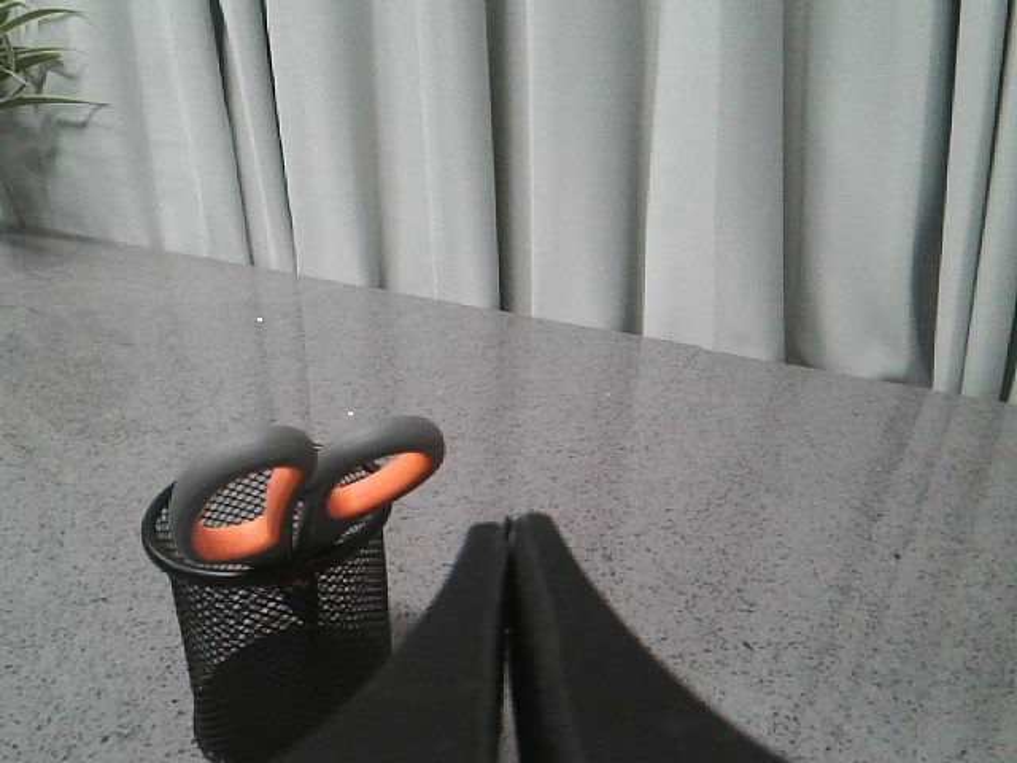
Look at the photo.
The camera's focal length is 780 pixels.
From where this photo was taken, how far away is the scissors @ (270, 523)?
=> Approx. 0.256 metres
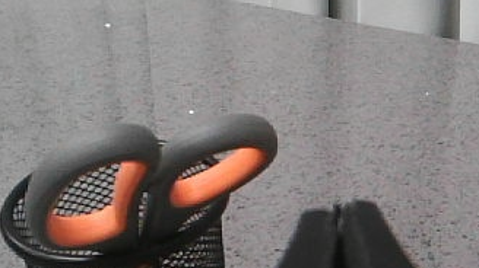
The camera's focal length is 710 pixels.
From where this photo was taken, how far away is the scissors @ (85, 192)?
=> Approx. 0.332 metres
